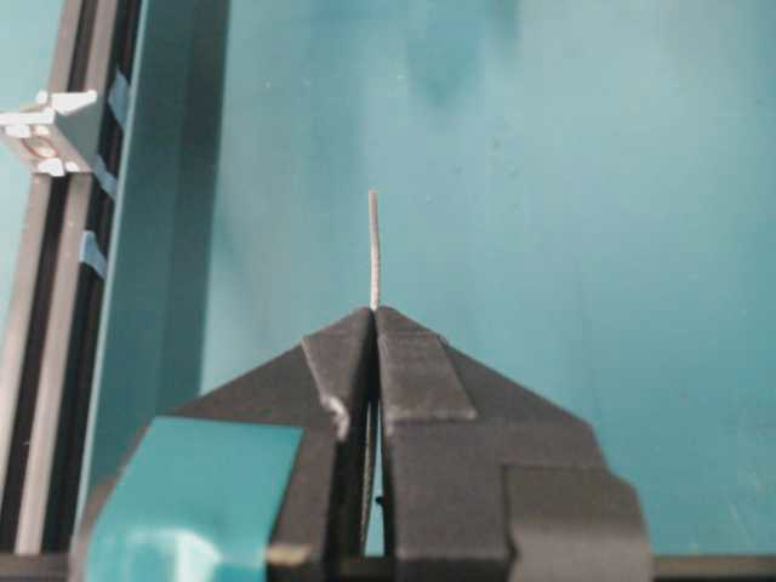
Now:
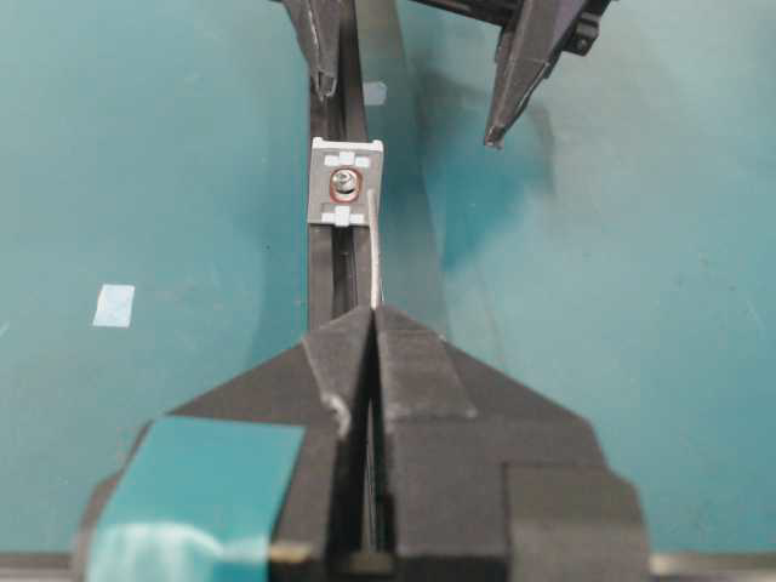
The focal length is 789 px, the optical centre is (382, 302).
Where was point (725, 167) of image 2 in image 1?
[550, 28]
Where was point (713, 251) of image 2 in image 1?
[494, 149]
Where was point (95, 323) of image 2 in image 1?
out of view
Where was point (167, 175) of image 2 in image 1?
out of view
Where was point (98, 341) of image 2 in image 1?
out of view
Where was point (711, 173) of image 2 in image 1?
[530, 39]
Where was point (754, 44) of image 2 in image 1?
out of view
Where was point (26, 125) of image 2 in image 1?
out of view
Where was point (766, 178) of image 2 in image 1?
[593, 41]
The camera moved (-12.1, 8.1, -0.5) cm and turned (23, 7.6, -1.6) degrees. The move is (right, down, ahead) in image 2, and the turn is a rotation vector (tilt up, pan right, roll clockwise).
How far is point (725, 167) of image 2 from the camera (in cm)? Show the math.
Match in image 1: (550, 28)
Lens distortion: small
With the camera's turn undone = (550, 28) rotated by (-23, -7.6, 1.6) degrees = (439, 360)
Parallax in x = 439 - 725 = -286 px
Pixels from centre = 439 - 382 = 57 px
Depth = (focal length * move right - pixels from centre * move ahead) / parallax = (789 * (-12.1) - 57 * (-0.5)) / (-286) = (-9546.9 - (-28.5)) / (-286) = -9518.4 / (-286) = 33.3 cm
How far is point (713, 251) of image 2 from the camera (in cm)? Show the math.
Match in image 1: (494, 149)
Lens distortion: small
With the camera's turn undone = (494, 149) rotated by (-23, -7.6, 1.6) degrees = (387, 472)
Parallax in x = 387 - 713 = -326 px
Pixels from centre = 387 - 382 = 5 px
Depth = (focal length * move right - pixels from centre * move ahead) / parallax = (789 * (-12.1) - 5 * (-0.5)) / (-326) = (-9546.9 - (-2.5)) / (-326) = -9544.4 / (-326) = 29.3 cm
